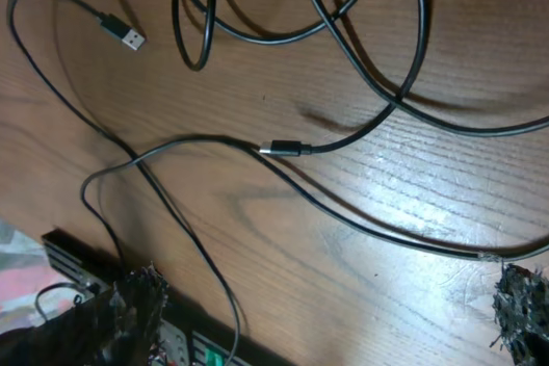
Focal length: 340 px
how far is the USB plug at <123, 33> in front of gripper along the direction its pointing
Answer:
Looks like 0.215 m.
From the jaws, how far left or right is the USB plug at <123, 33>?
Answer:
Looks like 0.158 m to the left.
You're looking through the wrist camera. How would you move to aim straight at the slim plug at <281, 149>?
Answer:
I'd say 0.025 m to the left and 0.001 m up.
How much more must the gripper move forward for its fingers to be level with the slim plug at <281, 149>?
Answer:
Approximately 0.124 m.
